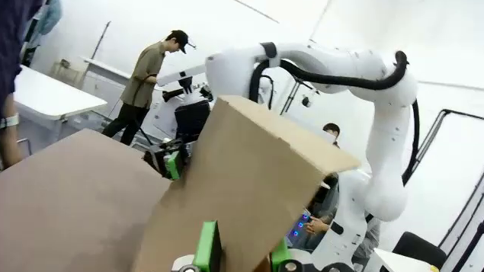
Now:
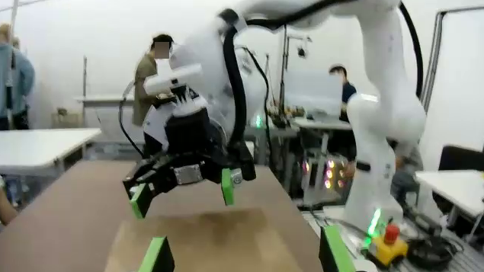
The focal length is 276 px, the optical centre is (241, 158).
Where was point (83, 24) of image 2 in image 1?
out of view
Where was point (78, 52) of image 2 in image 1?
[103, 15]
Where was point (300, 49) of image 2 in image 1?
[306, 97]
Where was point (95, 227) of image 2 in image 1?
[101, 201]
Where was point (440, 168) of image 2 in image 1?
[394, 251]
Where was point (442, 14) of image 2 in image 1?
[446, 111]
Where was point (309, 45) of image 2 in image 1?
[316, 97]
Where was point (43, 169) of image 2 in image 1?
[49, 120]
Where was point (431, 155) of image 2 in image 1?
[388, 236]
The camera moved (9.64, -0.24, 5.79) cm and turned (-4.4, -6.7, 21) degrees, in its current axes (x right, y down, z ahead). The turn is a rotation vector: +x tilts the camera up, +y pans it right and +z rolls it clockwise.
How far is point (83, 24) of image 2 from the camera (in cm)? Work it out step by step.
Match in image 1: out of view, so can't triangulate
Depth ≈ 324.8 cm
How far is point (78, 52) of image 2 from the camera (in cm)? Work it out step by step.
Match in image 1: (103, 15)
Lens distortion: too large to triangulate
Depth ≈ 337.5 cm
